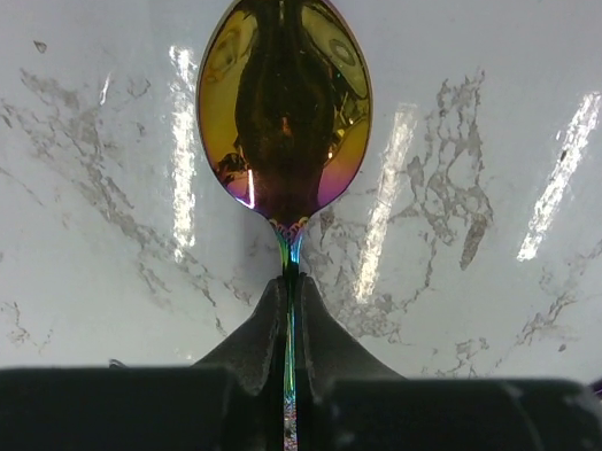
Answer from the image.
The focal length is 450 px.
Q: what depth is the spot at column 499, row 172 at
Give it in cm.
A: 13.4
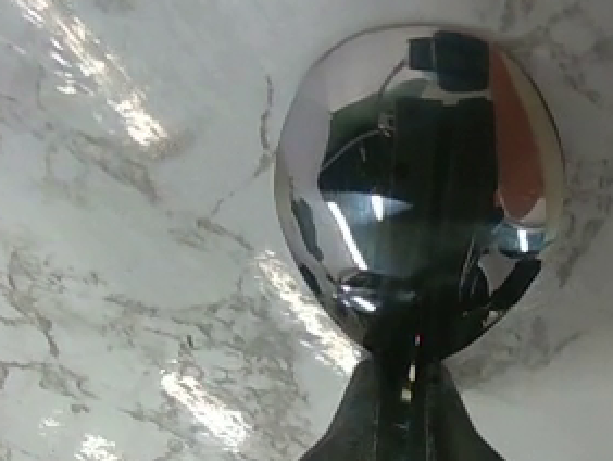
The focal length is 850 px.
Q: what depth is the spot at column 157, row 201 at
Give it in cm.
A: 12.8
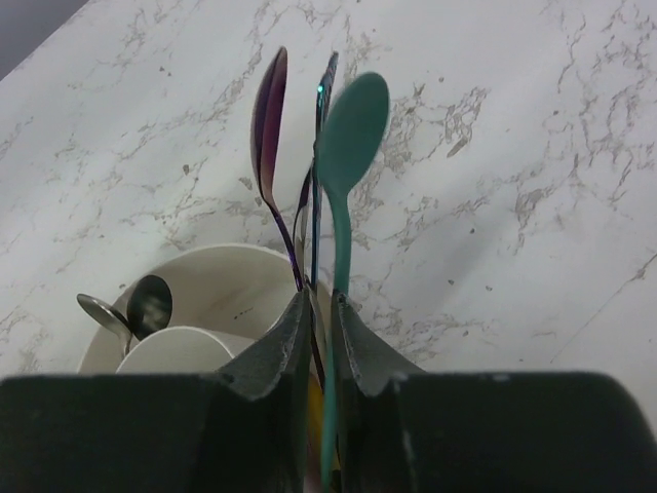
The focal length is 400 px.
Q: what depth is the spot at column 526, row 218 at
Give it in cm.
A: 25.8
